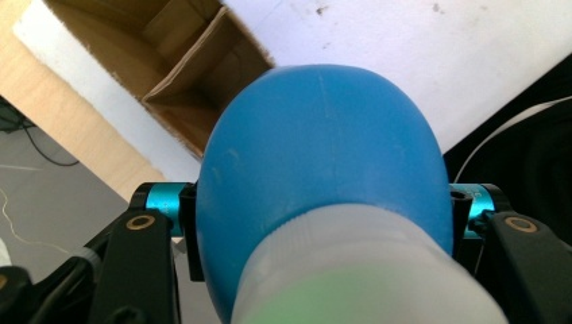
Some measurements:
- which of the blue bottle seen at x=317, y=155 and the spot at x=14, y=78 does the camera see from farther away
= spot at x=14, y=78
- what is distance between the spot at x=565, y=173 and the blue bottle seen at x=317, y=155
Measure in mm. Digits only.
= 515
- Which one is closer to the lens, the spot at x=555, y=254 or the spot at x=565, y=173, in this image?
= spot at x=555, y=254
- Estimate the true distance between the spot at x=14, y=78 and the spot at x=113, y=26. Measure in mm. Digits only.
= 208
- What's the spatial distance between the spot at x=45, y=72 and the spot at x=533, y=87, in mm? Digits only.
= 728
